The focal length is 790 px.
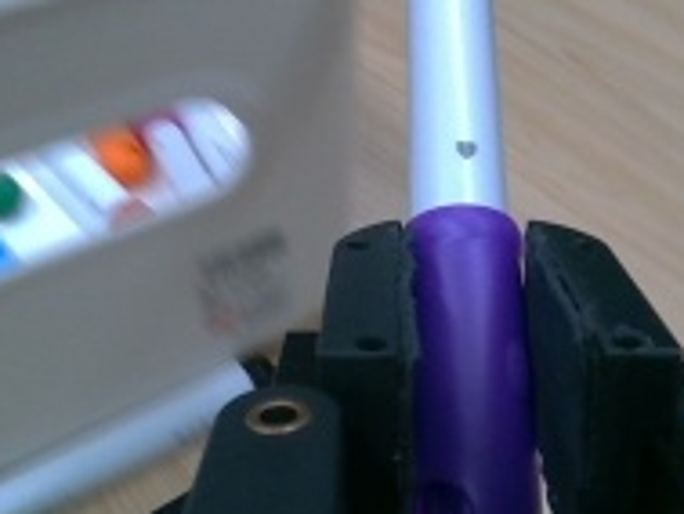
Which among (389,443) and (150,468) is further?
(150,468)

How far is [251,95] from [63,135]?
40 millimetres

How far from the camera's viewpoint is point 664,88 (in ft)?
1.167

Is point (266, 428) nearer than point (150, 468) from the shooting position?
Yes

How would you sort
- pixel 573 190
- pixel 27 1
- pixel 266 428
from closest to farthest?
pixel 266 428 → pixel 27 1 → pixel 573 190

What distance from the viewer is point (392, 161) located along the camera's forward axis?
1.063 ft

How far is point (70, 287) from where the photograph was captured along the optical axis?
0.184 metres

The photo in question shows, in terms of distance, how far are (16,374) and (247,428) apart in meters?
0.145

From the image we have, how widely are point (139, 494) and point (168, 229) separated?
87mm

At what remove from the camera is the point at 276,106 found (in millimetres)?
180

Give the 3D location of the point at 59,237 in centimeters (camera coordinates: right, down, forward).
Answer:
(-10.1, -0.7, 29.0)

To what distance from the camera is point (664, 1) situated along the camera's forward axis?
0.407 meters

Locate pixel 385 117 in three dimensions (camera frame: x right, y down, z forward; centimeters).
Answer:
(2.0, -6.1, 34.2)

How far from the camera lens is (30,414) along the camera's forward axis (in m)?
0.209

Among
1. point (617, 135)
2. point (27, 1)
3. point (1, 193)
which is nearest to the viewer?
point (27, 1)

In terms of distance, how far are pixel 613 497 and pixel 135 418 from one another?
0.583ft

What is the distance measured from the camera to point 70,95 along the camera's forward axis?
0.490ft

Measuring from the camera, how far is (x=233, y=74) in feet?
0.547

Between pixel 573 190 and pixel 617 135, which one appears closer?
pixel 573 190

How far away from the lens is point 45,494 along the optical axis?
0.219 m

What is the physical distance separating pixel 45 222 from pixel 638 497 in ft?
0.853

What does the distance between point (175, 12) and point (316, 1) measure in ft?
0.109

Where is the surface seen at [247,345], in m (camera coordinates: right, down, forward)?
(-0.028, 0.026, 0.240)
